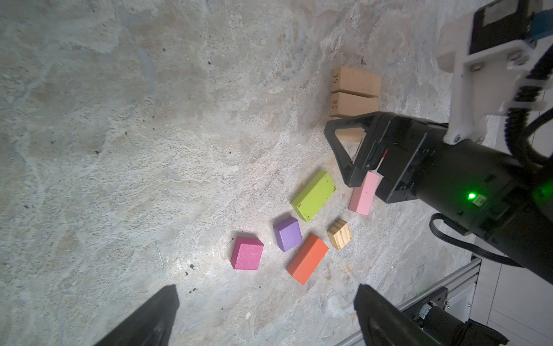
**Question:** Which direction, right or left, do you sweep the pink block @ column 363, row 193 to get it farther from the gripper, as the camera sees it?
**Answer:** right

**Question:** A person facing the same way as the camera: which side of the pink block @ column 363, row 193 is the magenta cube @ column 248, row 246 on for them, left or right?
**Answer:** left

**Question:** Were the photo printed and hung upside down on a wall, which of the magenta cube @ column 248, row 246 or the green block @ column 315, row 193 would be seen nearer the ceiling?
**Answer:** the magenta cube

